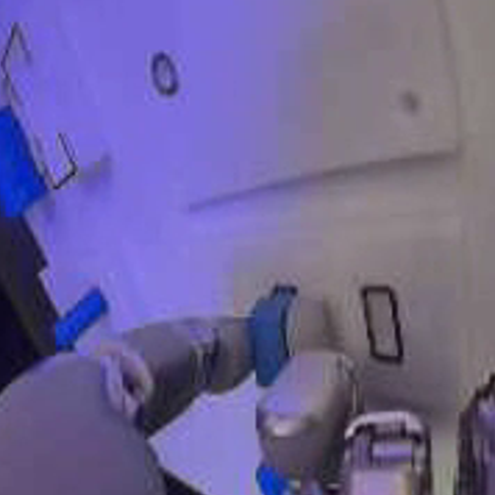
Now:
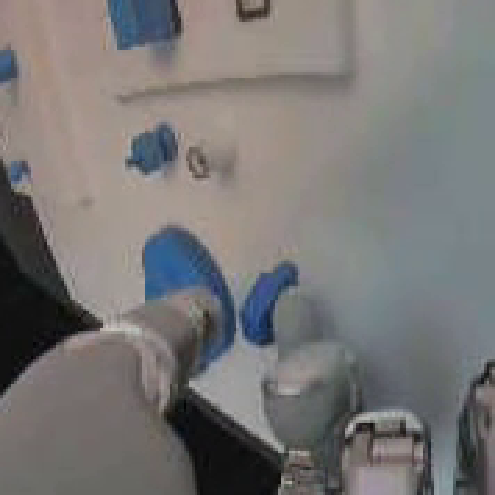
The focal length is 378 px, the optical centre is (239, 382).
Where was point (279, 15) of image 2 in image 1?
[411, 357]
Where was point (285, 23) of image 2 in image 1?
[416, 363]
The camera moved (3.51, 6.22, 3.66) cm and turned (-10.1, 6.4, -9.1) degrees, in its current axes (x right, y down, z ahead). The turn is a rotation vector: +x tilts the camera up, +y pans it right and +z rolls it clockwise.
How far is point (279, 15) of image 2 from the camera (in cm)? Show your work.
Match in image 1: (411, 357)
Lens distortion: too large to triangulate
Depth ≈ 8.6 cm
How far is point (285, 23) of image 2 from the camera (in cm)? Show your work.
Match in image 1: (416, 363)
Lens distortion: too large to triangulate
Depth ≈ 8.7 cm
